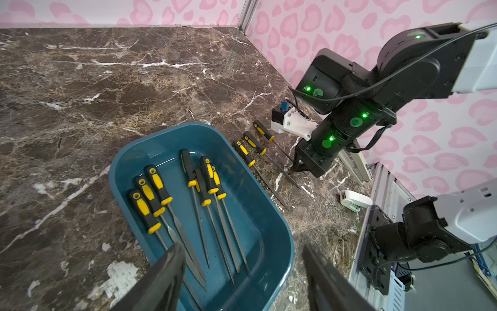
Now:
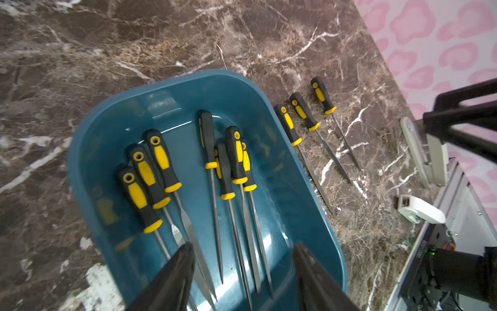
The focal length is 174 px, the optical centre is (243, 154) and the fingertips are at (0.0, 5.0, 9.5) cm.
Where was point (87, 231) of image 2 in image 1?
[107, 238]
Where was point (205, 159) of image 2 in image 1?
[187, 180]
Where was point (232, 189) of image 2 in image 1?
[208, 198]
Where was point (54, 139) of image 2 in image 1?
[83, 179]
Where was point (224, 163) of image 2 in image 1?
[201, 181]
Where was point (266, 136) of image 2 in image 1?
[228, 160]
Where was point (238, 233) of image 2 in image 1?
[217, 229]
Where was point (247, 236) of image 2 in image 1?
[224, 231]
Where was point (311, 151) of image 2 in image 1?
[264, 168]
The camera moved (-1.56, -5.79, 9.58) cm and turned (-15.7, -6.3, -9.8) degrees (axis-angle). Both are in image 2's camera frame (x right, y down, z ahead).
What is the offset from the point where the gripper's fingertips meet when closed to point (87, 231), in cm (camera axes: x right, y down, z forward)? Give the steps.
Same point in image 1: (107, 238)
Lens distortion: small
With the camera's turn undone = (107, 238) rotated by (15.7, 6.3, 9.8) degrees = (136, 162)
Disparity in y = 162 - 231 = -69 px
Pixels from centre = 162 - 154 = 8 px
Depth = (focal length · move down - pixels from centre · move ahead) / disparity = (174 · (-5.79) - 8 · 9.58) / (-69) = (-1007.46 - 76.64) / (-69) = -1084.1 / (-69) = 15.7 cm
Right of the camera ≈ -14.0 cm
Down from the camera ≈ 6.5 cm
Offset = (right, down, depth) - fingertips = (-14.0, 6.5, 15.7) - (0.0, 5.0, 9.5) = (-14.0, 1.5, 6.2) cm
If I closed now, would that point be between the fingertips? no
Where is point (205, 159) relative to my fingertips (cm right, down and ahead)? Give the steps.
Same point in image 1: (187, 180)
Lens distortion: small
With the camera's turn undone = (187, 180) rotated by (15.7, 6.3, 9.8) degrees = (208, 124)
Disparity in y = 124 - 159 = -35 px
Pixels from centre = 124 - 154 = -30 px
Depth = (focal length · move down - pixels from centre · move ahead) / disparity = (174 · (-5.79) - (-30) · 9.58) / (-35) = (-1007.46 - (-287.4)) / (-35) = -720.06 / (-35) = 20.6 cm
Right of the camera = (x - centre x) · depth / focal length = (205 - 243) · 20.6 / 174 = -4.5 cm
Down from the camera = (y - centre y) · depth / focal length = (159 - 154) · 20.6 / 174 = 0.6 cm
Offset = (right, down, depth) - fingertips = (-4.5, 0.6, 20.6) - (0.0, 5.0, 9.5) = (-4.5, -4.4, 11.1) cm
If I closed now, would that point be between the fingertips? no
